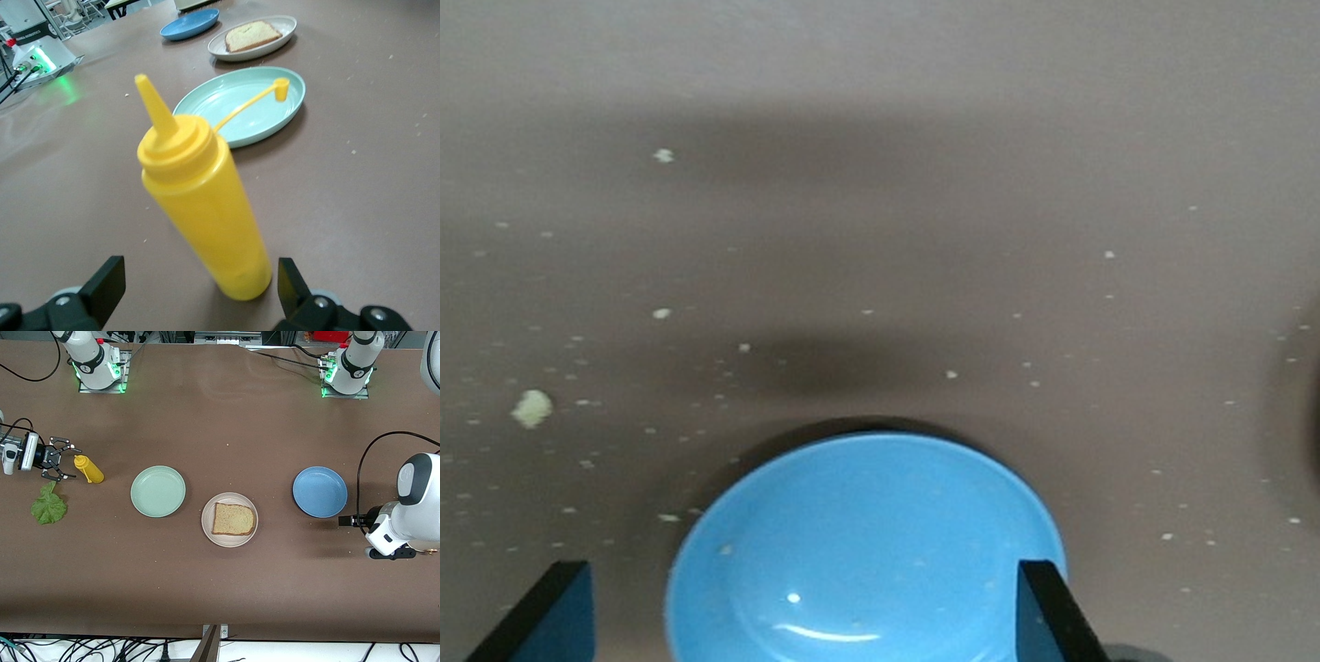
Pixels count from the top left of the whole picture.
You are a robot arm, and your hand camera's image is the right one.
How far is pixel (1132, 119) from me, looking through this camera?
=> 31.5 cm
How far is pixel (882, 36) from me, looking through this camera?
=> 28.8 cm
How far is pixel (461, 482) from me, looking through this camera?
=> 33.2 cm
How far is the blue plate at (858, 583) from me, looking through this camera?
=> 37.7 cm
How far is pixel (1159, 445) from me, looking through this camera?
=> 37.9 cm
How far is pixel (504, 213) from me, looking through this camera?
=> 29.1 cm
